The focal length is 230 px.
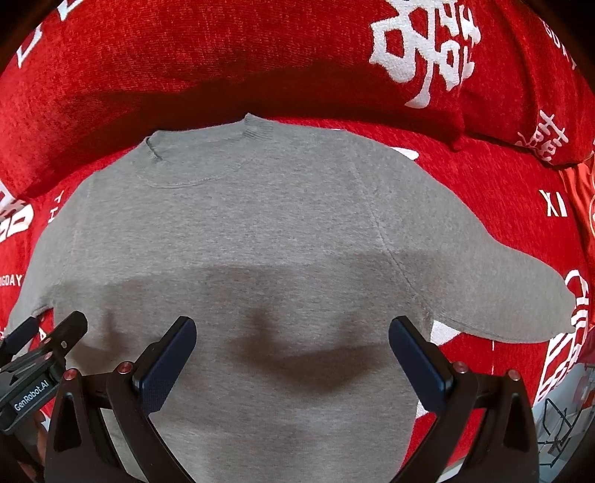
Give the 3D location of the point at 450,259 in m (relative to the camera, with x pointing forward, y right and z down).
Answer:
(0.203, 0.170, 0.008)

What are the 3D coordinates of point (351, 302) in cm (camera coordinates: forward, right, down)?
(17.9, 4.8, 4.1)

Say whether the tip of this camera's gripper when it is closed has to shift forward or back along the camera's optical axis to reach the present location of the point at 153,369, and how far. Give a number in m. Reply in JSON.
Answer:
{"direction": "back", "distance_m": 0.062}

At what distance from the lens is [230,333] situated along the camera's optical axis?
0.536 ft

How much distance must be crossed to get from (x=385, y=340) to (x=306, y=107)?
0.900ft

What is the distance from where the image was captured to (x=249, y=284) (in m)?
0.174

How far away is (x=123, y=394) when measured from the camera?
0.159 feet

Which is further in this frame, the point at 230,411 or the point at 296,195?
the point at 296,195

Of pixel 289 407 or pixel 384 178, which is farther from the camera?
pixel 384 178

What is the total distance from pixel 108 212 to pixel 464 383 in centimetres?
31.6

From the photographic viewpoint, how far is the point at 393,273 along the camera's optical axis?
0.190m

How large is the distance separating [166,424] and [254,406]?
0.295ft

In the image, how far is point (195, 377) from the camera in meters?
0.151

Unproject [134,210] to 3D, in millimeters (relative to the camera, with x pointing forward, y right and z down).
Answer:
(191, -162, -42)

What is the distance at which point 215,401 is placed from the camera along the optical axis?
14.7 cm

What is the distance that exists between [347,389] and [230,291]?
123mm

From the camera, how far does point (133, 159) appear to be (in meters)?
0.214

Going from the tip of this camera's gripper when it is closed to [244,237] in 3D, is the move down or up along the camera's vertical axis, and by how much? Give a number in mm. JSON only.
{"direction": "up", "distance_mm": 48}

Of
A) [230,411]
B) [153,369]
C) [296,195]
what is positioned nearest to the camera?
[153,369]

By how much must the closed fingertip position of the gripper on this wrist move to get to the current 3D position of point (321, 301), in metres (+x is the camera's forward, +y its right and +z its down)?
(0.048, 0.022, 0.003)

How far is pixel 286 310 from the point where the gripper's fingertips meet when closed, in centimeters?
4.4

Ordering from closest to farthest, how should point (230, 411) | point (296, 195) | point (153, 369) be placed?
point (153, 369) → point (230, 411) → point (296, 195)

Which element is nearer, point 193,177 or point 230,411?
point 230,411

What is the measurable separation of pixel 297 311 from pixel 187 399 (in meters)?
0.121

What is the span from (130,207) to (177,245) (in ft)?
0.275

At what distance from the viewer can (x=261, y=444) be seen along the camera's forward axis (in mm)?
138

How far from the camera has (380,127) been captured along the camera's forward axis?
0.264 m
